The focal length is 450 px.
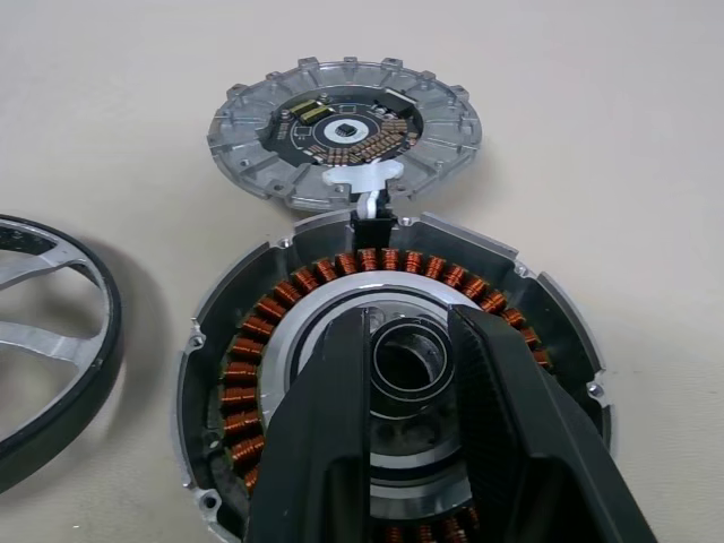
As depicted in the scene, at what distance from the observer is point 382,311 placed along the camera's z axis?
107 mm

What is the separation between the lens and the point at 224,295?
0.106 m

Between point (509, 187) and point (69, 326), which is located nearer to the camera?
point (69, 326)

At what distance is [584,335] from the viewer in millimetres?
100

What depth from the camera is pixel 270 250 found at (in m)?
0.114

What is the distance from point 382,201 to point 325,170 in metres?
0.023

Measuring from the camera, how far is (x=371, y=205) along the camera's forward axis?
0.399ft

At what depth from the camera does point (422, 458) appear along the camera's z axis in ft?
0.287

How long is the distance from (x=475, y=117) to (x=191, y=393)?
124 millimetres

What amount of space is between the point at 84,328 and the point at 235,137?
7.3cm

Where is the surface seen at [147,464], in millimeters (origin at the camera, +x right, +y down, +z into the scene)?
(-49, 45, 107)

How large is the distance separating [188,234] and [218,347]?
6.0 centimetres

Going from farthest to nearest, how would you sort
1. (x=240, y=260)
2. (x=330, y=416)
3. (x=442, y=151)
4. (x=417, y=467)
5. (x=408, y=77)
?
(x=408, y=77) → (x=442, y=151) → (x=240, y=260) → (x=417, y=467) → (x=330, y=416)

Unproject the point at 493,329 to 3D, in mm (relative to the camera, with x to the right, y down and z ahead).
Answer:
(26, 10, 81)

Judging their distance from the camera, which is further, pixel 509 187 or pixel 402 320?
pixel 509 187

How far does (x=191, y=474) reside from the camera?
81 millimetres

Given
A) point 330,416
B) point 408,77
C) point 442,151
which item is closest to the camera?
point 330,416

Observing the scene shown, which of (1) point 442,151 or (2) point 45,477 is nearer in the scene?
(2) point 45,477

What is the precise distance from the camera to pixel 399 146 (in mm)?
150

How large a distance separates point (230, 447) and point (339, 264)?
5.1cm

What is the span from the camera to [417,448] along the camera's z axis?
8.9 cm

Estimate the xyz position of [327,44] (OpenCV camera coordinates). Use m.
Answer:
(-0.012, -0.119, 0.228)

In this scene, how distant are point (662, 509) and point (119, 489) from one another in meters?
0.125
